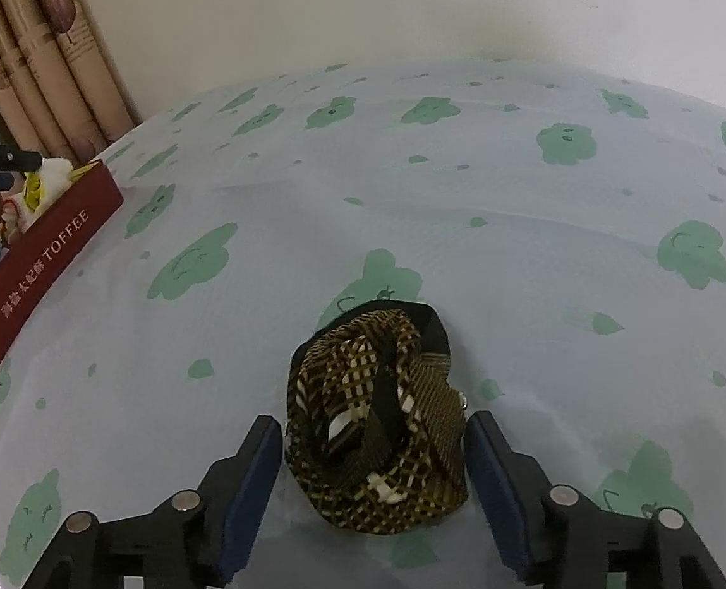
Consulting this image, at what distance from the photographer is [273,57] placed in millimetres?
508

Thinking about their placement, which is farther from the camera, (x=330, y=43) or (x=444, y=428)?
(x=330, y=43)

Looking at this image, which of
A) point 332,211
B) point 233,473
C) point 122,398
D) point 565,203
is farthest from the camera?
point 332,211

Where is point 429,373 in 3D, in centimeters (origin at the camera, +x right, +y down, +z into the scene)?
(1.9, 2.3, 11.0)

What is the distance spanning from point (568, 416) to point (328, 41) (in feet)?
1.739

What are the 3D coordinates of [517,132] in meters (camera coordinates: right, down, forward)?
(0.111, -0.119, 0.250)

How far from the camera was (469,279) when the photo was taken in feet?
0.535

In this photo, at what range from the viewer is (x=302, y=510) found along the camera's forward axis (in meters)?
0.110

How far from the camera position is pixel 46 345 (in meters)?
0.198

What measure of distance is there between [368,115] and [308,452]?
291 millimetres

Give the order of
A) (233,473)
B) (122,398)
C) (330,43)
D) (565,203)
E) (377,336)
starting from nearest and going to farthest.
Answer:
1. (233,473)
2. (377,336)
3. (122,398)
4. (565,203)
5. (330,43)

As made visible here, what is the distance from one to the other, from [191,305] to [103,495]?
0.347 feet

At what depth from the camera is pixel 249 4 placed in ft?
1.457

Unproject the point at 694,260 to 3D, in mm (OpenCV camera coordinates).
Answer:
(167, -21, 142)

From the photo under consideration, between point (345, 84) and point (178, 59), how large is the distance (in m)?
0.437

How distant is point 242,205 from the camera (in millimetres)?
250

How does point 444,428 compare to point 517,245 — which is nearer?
point 444,428

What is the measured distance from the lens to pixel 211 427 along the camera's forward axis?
0.452 ft

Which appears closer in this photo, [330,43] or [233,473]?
[233,473]

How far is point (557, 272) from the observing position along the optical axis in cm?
15.6

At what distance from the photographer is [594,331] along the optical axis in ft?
0.433

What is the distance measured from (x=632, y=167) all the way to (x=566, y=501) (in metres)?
0.230

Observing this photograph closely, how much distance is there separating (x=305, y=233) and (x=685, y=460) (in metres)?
0.205
